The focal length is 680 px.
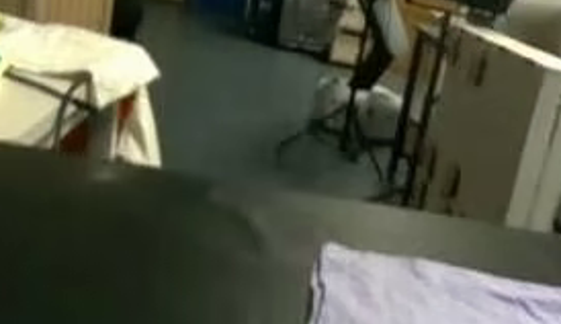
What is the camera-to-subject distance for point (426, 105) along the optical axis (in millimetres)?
2369

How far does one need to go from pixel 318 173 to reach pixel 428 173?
1.289 metres

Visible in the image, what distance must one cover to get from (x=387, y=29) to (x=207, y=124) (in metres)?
1.097

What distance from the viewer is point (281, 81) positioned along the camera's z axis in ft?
16.562

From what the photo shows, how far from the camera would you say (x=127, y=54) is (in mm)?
1123

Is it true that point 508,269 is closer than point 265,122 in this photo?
Yes

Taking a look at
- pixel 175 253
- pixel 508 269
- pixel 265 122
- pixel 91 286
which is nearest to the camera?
pixel 91 286

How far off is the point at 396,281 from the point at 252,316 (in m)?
0.126

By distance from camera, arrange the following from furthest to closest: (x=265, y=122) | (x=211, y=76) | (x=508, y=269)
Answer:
(x=211, y=76)
(x=265, y=122)
(x=508, y=269)

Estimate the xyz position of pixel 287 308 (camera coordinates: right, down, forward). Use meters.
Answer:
(0.006, 0.098, 0.447)

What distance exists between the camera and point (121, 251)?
1.610 ft

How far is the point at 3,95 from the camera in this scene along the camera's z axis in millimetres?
792

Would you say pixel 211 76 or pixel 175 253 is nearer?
pixel 175 253

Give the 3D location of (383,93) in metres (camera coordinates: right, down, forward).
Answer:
(0.605, -0.391, 3.894)

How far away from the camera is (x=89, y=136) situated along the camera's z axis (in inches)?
47.64

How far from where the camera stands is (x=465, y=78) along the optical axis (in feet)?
5.837

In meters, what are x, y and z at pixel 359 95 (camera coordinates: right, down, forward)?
(0.462, -0.375, 3.886)

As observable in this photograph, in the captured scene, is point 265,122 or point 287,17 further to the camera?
point 287,17

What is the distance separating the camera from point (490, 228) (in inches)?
25.50

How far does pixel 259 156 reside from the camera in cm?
335.8

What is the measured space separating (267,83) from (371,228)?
170.73 inches

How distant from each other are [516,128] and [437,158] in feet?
1.791

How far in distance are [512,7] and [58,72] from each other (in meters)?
2.488
